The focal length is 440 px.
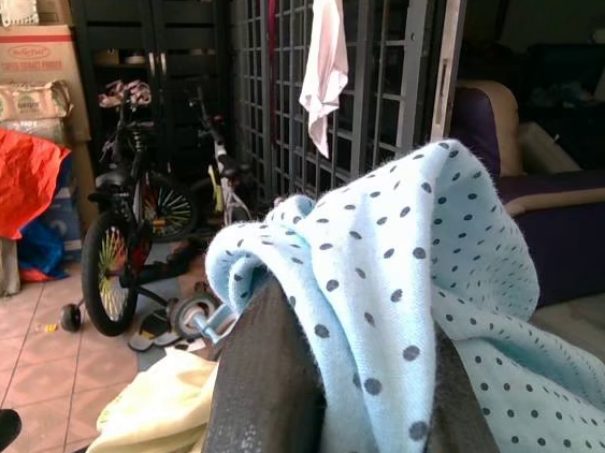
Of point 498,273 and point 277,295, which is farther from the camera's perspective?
point 498,273

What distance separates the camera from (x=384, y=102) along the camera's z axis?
3.872 ft

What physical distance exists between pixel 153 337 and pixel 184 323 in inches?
4.62

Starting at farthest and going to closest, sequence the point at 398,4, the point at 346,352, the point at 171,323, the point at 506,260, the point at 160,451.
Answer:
the point at 171,323, the point at 398,4, the point at 160,451, the point at 506,260, the point at 346,352

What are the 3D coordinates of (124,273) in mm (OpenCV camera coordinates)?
(-593, 156, 1442)

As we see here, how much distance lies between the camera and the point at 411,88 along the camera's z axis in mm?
1083

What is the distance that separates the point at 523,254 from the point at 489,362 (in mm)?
34

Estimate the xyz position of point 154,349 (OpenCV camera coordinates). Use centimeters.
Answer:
(-47.5, 39.4, 140.0)

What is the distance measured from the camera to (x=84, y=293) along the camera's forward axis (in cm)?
128.7

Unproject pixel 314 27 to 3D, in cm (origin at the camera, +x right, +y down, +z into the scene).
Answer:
(2.9, -48.6, 105.8)

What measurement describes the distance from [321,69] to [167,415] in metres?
0.967

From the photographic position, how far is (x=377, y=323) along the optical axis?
6.4 cm

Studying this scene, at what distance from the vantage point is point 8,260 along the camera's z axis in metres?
1.723

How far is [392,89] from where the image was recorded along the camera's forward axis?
3.778ft

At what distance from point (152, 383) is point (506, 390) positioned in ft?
0.875

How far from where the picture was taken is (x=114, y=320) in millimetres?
1414

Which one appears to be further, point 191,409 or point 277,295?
point 191,409

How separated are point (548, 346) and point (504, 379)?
0.031m

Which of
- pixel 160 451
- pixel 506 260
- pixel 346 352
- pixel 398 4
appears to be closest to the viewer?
pixel 346 352

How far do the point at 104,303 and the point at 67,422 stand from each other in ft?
1.185

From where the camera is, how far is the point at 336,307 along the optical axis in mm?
64

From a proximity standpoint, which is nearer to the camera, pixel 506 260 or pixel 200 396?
pixel 506 260

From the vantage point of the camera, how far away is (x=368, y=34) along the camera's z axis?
1.124 metres
